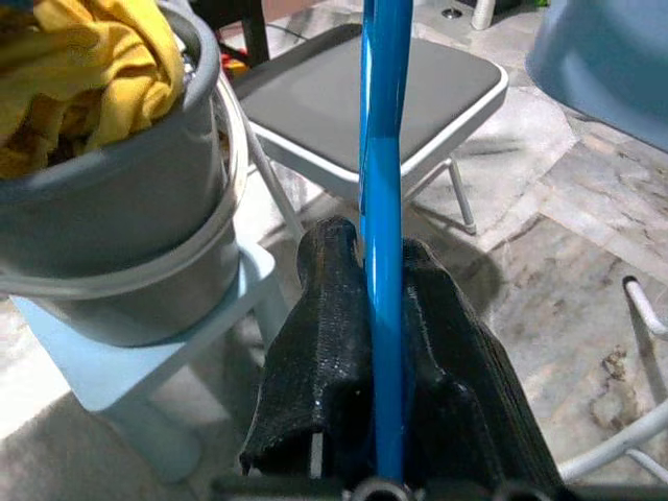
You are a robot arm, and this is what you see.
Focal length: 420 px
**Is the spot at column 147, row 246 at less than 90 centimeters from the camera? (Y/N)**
Y.

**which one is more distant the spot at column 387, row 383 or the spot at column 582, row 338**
The spot at column 582, row 338.

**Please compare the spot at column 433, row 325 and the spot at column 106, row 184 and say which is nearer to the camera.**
The spot at column 433, row 325.

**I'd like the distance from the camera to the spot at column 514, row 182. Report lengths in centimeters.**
Approximately 110.3 centimeters.

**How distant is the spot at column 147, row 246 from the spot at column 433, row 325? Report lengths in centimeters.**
Approximately 37.6 centimeters.

